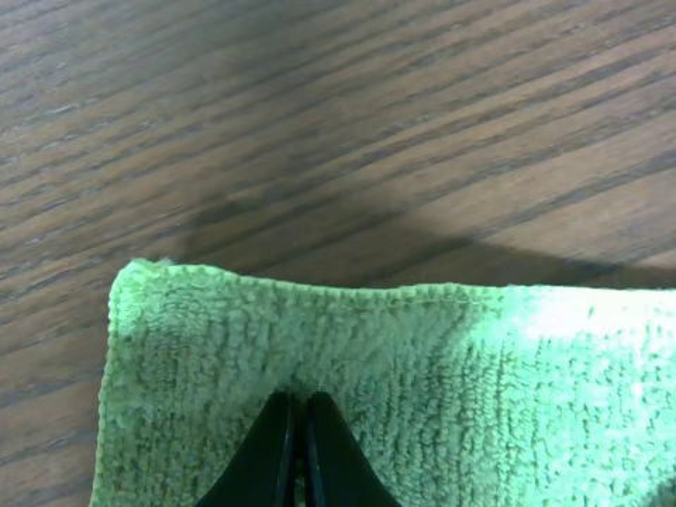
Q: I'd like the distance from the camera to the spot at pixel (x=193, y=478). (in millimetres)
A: roughly 93 mm
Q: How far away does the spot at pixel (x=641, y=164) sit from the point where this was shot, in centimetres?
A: roughly 11.3 cm
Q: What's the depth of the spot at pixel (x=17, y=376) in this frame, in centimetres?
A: roughly 9.8 cm
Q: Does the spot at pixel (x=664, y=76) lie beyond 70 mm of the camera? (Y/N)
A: Y
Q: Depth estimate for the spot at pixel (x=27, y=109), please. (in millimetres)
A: roughly 112 mm
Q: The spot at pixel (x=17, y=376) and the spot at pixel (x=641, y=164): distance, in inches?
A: roughly 6.0 in
